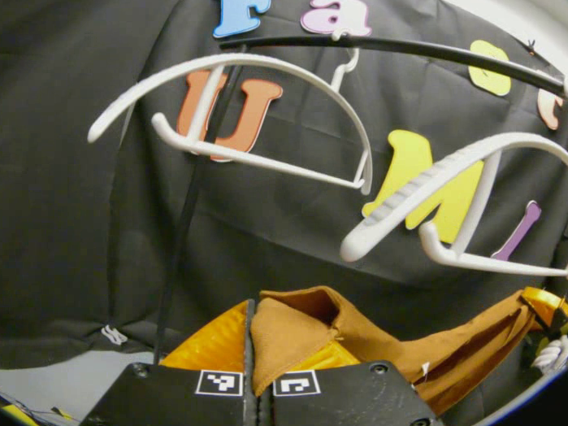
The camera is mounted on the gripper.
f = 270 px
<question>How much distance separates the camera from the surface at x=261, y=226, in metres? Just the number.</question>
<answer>0.694</answer>
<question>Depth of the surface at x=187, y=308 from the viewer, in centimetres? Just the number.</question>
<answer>82.0</answer>
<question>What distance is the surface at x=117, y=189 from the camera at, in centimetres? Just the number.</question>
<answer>72.5</answer>
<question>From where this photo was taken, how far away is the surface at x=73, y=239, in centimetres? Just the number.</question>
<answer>61.6</answer>
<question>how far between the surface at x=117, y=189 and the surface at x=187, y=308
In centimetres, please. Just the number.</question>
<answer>51.5</answer>
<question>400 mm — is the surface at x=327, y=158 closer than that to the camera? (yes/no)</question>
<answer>no</answer>
